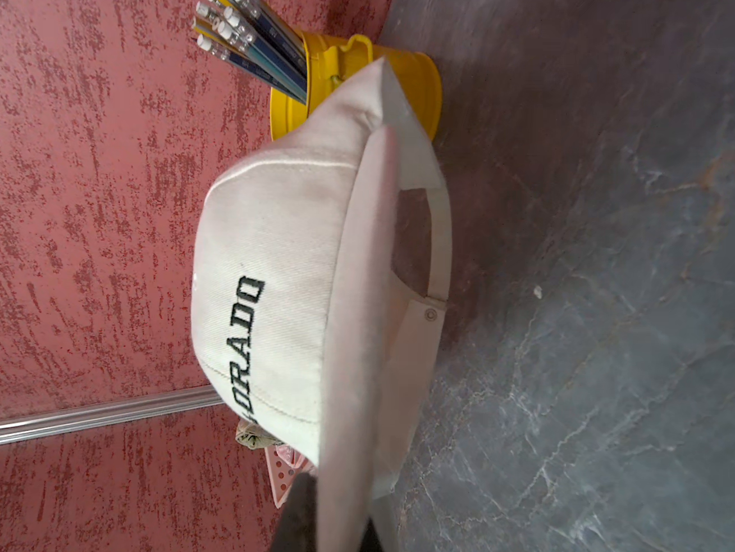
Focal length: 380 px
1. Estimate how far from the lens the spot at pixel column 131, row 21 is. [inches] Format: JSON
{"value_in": 12.2}
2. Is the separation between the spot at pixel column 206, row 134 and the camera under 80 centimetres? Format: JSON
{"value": true}
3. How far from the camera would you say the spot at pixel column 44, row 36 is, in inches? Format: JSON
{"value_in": 11.4}
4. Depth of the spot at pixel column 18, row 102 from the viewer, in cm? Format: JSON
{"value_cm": 31.1}
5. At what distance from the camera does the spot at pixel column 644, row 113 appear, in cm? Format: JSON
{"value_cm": 19.8}
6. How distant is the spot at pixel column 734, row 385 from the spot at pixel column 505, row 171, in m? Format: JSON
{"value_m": 0.151}
